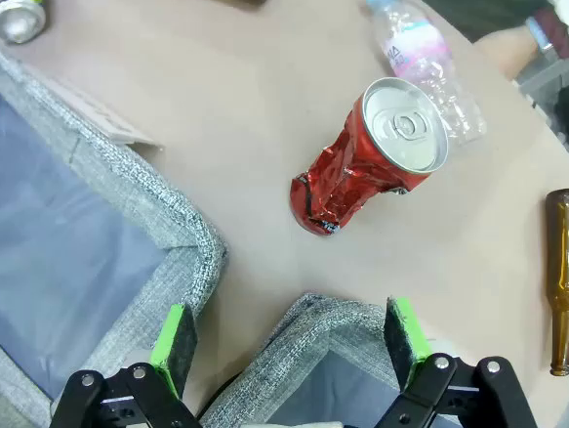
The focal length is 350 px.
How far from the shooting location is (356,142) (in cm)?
15.9

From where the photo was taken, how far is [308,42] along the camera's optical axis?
28.7 centimetres

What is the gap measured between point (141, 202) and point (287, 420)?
0.19 metres

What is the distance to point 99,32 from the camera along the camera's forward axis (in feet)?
0.85

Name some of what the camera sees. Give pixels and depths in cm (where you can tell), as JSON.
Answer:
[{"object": "red can", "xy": [368, 162], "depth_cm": 16.0}, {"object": "clear plastic bottle", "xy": [422, 58]}]

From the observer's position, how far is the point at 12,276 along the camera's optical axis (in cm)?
21.5

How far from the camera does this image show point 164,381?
0.292 ft

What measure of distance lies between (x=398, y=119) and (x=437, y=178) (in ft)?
0.50

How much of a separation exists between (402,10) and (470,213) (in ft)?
0.62

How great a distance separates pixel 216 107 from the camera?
0.871ft

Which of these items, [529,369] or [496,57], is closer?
[529,369]

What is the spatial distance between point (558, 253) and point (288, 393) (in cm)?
29.4

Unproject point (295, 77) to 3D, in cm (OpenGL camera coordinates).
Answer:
(0.9, 11.3, -27.9)

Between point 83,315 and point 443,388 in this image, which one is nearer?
point 443,388

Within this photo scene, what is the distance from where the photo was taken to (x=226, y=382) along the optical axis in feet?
0.78

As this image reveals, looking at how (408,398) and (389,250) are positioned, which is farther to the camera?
(389,250)

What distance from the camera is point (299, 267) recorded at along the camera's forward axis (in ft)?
0.85

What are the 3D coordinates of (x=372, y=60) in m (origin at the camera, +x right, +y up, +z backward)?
(0.080, 0.140, -0.295)
